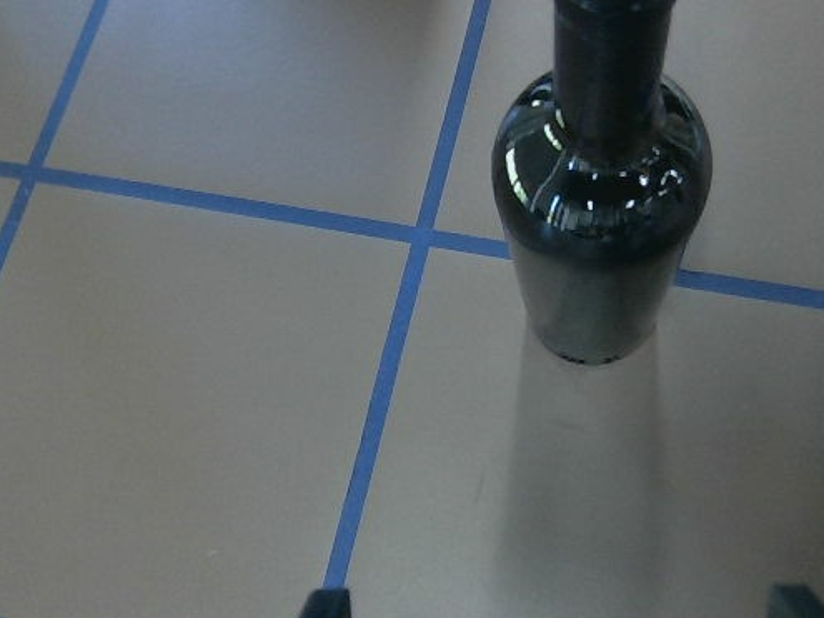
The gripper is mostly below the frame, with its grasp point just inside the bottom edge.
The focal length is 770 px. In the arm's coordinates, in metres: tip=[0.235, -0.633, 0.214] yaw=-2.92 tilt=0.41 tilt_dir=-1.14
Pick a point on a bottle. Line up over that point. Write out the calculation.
Bottle: at (600, 159)
Spot straight below the gripper: (563, 586)
Gap right in the picture ≈ 0.016 m
Gap up in the picture ≈ 0.122 m
Picture right, in the arm's axes = (cos(yaw), sin(yaw)) = (cos(-2.92), sin(-2.92)) = (-0.976, -0.220)
Picture up, in the arm's axes = (-sin(yaw), cos(yaw)) = (0.220, -0.976)
Move = gap right × picture right + gap up × picture up = 0.016 × (-0.976, -0.220) + 0.122 × (0.220, -0.976) = (0.011, -0.123) m
Goal = tip + move = (0.235, -0.633) + (0.011, -0.123) = (0.246, -0.756) m
Length of the move = √(0.011² + (-0.123)²) = 0.123 m
Already lined up (within 0.02 m)? 0.123 ≥ 0.02, so no
